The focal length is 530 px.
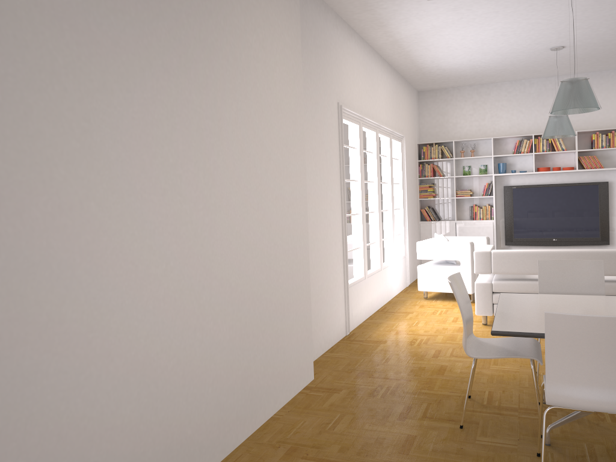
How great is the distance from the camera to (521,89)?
9567 mm

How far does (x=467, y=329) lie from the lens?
3.67 meters

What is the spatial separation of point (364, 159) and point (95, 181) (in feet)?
16.2

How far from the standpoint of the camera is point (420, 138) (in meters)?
10.3

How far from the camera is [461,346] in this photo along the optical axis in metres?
5.23

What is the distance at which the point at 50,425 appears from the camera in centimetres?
198

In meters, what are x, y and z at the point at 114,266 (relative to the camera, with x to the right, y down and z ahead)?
(-0.84, 0.20, 2.31)

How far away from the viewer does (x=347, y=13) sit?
5800mm

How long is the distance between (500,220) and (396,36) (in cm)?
449

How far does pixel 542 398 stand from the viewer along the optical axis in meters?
2.93

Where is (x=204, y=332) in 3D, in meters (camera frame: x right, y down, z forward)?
(-0.57, 0.62, 2.95)

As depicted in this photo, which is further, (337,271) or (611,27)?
(611,27)

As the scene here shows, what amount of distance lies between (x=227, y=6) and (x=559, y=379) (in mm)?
2750

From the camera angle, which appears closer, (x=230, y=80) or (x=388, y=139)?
(x=230, y=80)

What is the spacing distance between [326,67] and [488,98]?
17.7 feet

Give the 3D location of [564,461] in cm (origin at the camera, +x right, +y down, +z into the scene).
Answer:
(141, 132, 292)

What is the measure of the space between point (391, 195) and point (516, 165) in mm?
3000

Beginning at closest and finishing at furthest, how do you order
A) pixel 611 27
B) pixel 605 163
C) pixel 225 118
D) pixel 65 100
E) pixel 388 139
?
pixel 65 100, pixel 225 118, pixel 611 27, pixel 388 139, pixel 605 163

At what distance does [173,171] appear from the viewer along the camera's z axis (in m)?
2.72

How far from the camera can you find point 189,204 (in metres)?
2.84

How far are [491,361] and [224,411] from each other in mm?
2652

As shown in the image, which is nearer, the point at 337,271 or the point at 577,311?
the point at 577,311

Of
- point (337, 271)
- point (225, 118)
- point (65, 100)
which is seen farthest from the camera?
point (337, 271)
